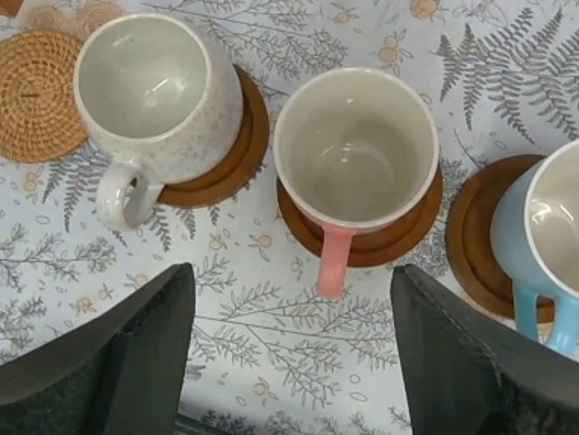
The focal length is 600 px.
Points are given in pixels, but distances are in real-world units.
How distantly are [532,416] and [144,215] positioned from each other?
1.079ft

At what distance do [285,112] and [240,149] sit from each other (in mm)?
110

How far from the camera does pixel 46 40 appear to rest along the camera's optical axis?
42.5 cm

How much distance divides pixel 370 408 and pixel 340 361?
35mm

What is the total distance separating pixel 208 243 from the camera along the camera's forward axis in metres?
0.404

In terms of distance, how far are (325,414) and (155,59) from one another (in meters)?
0.252

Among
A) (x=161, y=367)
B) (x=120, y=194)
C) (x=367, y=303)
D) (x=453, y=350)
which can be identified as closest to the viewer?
(x=453, y=350)

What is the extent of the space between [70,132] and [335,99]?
0.203 meters

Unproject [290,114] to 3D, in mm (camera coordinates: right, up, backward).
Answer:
(0, 52, -302)

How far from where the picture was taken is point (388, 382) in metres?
0.384

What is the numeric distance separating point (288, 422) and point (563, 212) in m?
0.222

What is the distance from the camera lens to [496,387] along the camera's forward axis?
0.074 m

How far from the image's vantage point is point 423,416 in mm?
116

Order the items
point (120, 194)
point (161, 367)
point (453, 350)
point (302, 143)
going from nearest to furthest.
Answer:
1. point (453, 350)
2. point (161, 367)
3. point (120, 194)
4. point (302, 143)

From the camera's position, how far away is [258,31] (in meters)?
0.423

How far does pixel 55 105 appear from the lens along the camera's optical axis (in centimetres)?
41.9

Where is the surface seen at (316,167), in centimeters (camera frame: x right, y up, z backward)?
(1.8, 3.4, -40.1)

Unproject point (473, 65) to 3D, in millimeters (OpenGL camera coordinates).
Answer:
(128, 106, -410)

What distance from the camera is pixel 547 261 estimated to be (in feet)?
1.249

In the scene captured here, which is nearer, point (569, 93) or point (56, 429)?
point (56, 429)

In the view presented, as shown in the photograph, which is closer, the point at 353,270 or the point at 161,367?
the point at 161,367

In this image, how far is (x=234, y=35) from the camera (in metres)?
0.424

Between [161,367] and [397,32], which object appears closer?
[161,367]
